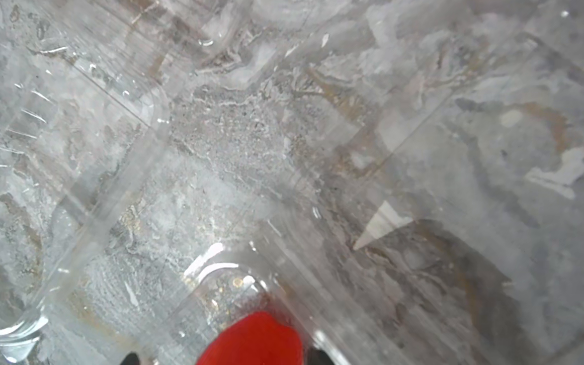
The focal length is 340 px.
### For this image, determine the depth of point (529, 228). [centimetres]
11.5 cm

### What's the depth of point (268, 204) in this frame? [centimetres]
13.0 cm

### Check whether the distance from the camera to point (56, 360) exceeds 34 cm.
no

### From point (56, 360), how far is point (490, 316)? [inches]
7.8 in

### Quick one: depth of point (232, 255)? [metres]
0.135 m

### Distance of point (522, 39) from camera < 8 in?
yes

